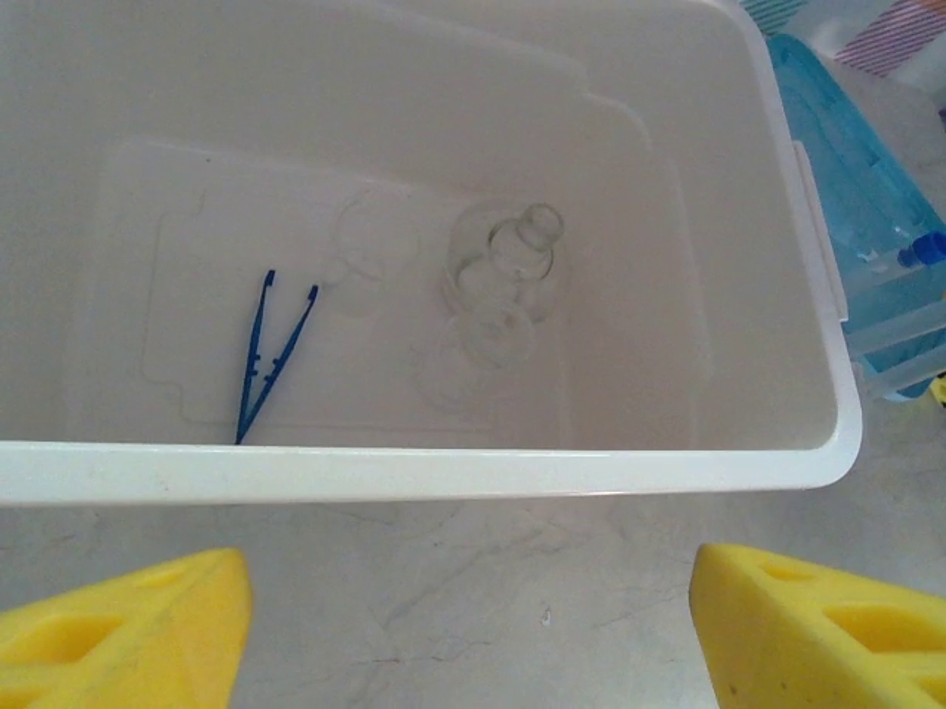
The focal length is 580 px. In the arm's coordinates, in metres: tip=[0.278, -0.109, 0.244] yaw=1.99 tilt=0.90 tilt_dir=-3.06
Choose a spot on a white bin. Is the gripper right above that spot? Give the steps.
White bin: pixel (195, 146)
Going straight down, the gripper lands at: (289, 581)
Gap right in the picture ≈ -0.079 m
Gap up in the picture ≈ 0.236 m
Picture right, in the arm's axes = (cos(yaw), sin(yaw)) = (cos(1.99), sin(1.99)) = (-0.407, 0.913)
Picture up, in the arm's axes = (-sin(yaw), cos(yaw)) = (-0.913, -0.407)
Move = gap right × picture right + gap up × picture up = -0.079 × (-0.407, 0.913) + 0.236 × (-0.913, -0.407) = (-0.183, -0.168) m
New position = tip + move = (0.278, -0.109) + (-0.183, -0.168) = (0.095, -0.277) m
Length of the move = √((-0.183)² + (-0.168)²) = 0.248 m
Lined up (within 0.02 m)? 0.248 ≥ 0.02, so no
